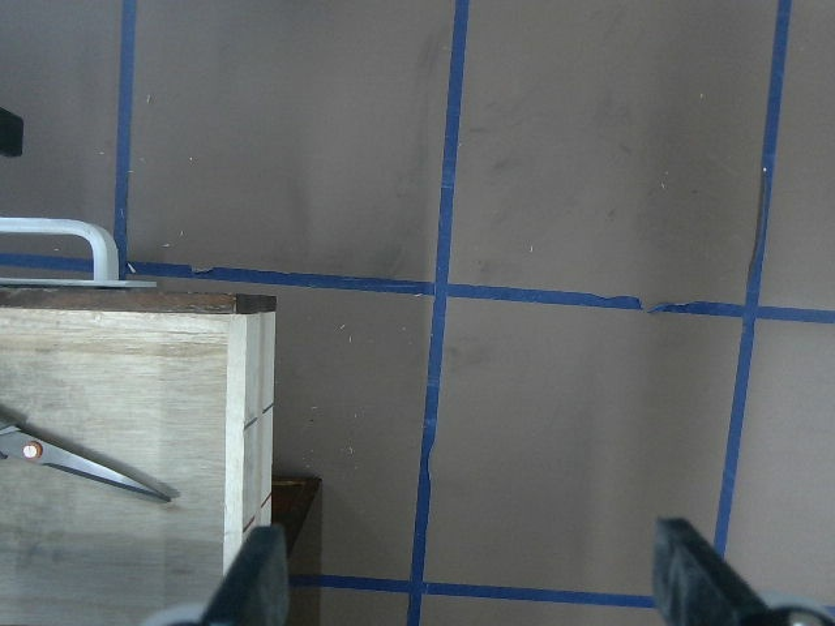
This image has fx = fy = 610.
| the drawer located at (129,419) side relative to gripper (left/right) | left |
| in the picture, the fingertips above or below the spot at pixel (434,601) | above |
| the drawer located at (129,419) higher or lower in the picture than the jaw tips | higher |
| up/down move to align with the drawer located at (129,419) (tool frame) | 22 mm down |
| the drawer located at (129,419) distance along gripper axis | 186 mm |
